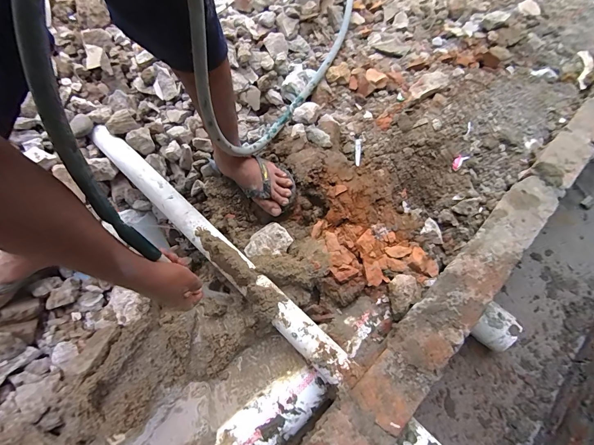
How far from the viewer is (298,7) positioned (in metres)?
1.00

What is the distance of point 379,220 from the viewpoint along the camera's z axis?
79.9 centimetres

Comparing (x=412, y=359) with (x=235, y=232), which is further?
(x=235, y=232)

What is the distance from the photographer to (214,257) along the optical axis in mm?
666

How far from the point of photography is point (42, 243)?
303mm

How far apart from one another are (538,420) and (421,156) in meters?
0.78

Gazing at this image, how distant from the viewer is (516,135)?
0.89m

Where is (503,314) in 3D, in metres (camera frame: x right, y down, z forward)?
(0.573, 0.256, 0.911)

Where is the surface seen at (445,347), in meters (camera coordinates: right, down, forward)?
(0.260, 0.220, 0.576)

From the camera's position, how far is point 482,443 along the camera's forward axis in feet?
2.86

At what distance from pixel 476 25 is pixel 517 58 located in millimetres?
176

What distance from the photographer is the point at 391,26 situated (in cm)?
110.5

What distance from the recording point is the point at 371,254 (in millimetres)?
741

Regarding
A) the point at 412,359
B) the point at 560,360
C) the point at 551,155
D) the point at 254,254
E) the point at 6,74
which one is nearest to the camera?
the point at 6,74

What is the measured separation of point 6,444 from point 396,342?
2.216ft

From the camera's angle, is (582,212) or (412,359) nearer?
(412,359)

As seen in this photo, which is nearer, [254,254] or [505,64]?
[254,254]

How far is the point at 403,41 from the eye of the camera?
41.78 inches

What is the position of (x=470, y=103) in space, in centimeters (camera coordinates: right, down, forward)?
(48.8, -33.3, 92.2)

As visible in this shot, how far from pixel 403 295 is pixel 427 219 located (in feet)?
0.74

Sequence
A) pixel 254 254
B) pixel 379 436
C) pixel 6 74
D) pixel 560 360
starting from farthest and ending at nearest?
pixel 560 360 > pixel 254 254 > pixel 379 436 > pixel 6 74

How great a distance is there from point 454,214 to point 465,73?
465mm

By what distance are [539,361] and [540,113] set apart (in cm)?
72.5
